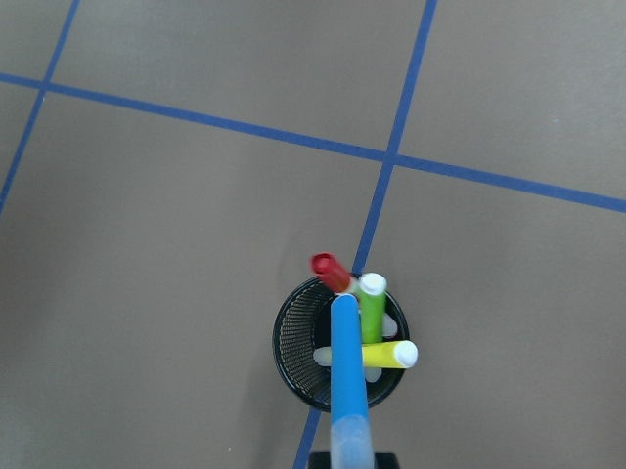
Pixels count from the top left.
Can you estimate how far pixel (x=576, y=443) is from pixel (x=365, y=278)?
a) 216mm
b) 369mm
-> a)
camera to pixel (x=365, y=278) distance pls
a) 1301mm
b) 598mm
c) 275mm
-> c)
Quick one: depth of pixel (x=576, y=443)?
a) 333mm
b) 1125mm
c) 612mm
d) 181mm
-> a)
Which of pixel (x=574, y=299) or pixel (x=39, y=404) is the shorter distance from the camera?
a) pixel (x=574, y=299)
b) pixel (x=39, y=404)
-> a)
Find the distance between pixel (x=39, y=404) and pixel (x=150, y=31).
a) 274mm
b) 400mm
c) 187mm
d) 128mm
-> b)
Can you estimate how far pixel (x=574, y=299) is from pixel (x=234, y=51)?
a) 385mm
b) 574mm
-> a)
depth from camera for pixel (x=150, y=31)
a) 229mm
b) 487mm
-> b)
